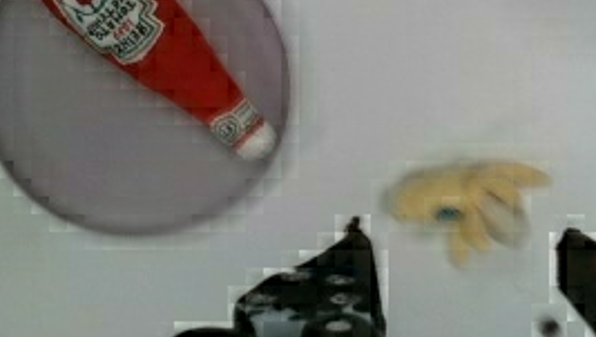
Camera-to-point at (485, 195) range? 54.5 cm
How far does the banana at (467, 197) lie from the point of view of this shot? 54.6 cm
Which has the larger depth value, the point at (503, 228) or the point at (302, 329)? the point at (503, 228)
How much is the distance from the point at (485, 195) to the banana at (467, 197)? 1.5 cm
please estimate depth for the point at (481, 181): 54.5 cm
